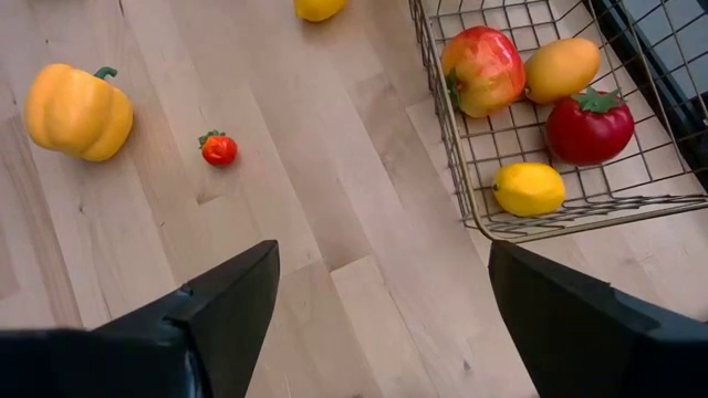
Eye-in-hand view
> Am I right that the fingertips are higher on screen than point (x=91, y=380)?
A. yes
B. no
A.
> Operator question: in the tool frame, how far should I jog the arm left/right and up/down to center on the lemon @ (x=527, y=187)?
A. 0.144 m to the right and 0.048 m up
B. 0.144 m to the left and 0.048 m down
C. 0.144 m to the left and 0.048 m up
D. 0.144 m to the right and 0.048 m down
D.
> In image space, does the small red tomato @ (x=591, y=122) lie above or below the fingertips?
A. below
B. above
B.
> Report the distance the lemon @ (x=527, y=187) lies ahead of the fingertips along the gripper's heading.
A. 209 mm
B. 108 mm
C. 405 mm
A.
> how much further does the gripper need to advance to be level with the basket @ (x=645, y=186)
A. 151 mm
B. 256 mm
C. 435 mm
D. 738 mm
B.
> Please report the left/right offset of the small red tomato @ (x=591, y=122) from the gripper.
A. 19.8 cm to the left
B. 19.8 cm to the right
B.
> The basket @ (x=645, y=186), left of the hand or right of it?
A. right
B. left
A.
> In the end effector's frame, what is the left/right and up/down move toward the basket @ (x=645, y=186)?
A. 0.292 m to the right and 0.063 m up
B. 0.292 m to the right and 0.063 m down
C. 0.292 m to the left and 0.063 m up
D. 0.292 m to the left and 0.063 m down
B.
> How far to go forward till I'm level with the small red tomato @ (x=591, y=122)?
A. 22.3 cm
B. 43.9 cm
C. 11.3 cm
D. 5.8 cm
A.
